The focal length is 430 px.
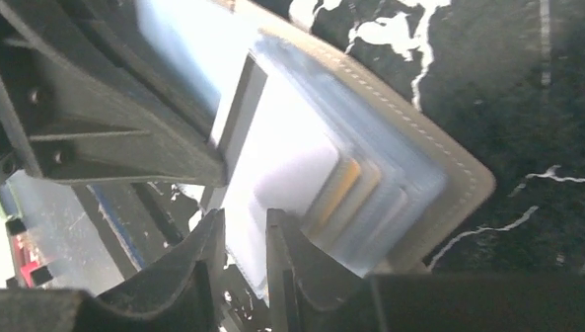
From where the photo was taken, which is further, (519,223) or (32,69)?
(32,69)

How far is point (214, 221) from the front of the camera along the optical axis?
0.126m

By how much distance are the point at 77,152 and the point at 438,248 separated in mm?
151

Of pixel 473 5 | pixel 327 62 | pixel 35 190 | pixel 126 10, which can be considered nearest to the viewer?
pixel 473 5

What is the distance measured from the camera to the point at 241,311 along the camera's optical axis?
9.86 inches

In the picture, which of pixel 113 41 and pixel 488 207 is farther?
pixel 113 41

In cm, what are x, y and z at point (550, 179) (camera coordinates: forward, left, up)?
(11.2, -6.3, -0.3)

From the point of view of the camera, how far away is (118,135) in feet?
0.561

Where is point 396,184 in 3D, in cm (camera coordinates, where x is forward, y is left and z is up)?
(11.7, -2.7, -0.5)

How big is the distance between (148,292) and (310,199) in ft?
0.230

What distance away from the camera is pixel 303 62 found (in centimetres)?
13.9

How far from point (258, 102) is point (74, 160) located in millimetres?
95

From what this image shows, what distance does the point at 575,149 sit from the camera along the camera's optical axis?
0.347ft

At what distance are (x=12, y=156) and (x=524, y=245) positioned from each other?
190mm

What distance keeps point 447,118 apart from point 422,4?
3.2cm

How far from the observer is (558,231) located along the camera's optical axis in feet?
0.376

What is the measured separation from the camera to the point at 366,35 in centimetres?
13.2

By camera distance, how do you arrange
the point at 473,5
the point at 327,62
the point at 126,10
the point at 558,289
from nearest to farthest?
the point at 558,289, the point at 473,5, the point at 327,62, the point at 126,10

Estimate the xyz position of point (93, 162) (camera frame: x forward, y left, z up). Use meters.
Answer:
(0.182, 0.089, 0.001)

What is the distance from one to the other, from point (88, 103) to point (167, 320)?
0.134m

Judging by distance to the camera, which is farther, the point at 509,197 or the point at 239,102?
the point at 239,102

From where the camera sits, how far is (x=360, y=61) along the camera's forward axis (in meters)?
0.137

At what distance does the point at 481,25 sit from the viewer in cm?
11.0
